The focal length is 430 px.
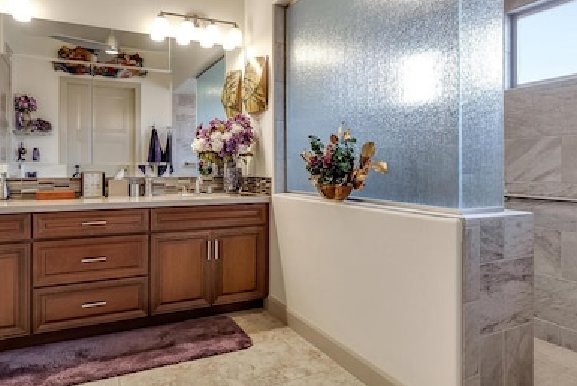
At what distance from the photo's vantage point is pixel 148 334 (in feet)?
9.04

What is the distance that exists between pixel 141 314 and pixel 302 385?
1231mm

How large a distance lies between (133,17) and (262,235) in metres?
1.89

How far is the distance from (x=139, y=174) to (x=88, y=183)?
35cm

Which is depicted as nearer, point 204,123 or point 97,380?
point 97,380

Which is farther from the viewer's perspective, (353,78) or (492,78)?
(353,78)

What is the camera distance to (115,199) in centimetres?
300

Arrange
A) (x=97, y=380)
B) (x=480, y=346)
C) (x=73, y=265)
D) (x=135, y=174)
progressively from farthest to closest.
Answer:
(x=135, y=174) → (x=73, y=265) → (x=97, y=380) → (x=480, y=346)

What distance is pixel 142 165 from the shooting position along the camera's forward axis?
3.31 metres

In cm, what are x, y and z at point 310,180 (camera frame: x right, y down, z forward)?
(14, -8, 258)

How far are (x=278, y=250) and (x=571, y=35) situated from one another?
235 cm

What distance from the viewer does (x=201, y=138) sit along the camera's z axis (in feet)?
10.9

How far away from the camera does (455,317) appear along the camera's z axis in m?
1.59

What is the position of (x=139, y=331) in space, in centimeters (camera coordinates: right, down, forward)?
(-94, 88, 281)

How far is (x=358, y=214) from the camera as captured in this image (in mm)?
2113

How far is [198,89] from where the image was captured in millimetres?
3469

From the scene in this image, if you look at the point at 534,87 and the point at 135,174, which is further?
the point at 135,174

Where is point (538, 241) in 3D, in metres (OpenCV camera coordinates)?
(1.62, 0.31, 2.70)

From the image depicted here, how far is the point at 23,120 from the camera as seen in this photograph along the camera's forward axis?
2960 mm

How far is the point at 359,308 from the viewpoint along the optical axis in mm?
2137

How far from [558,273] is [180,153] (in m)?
2.78

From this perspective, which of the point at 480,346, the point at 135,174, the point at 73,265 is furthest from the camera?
the point at 135,174

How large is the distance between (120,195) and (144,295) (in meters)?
0.83
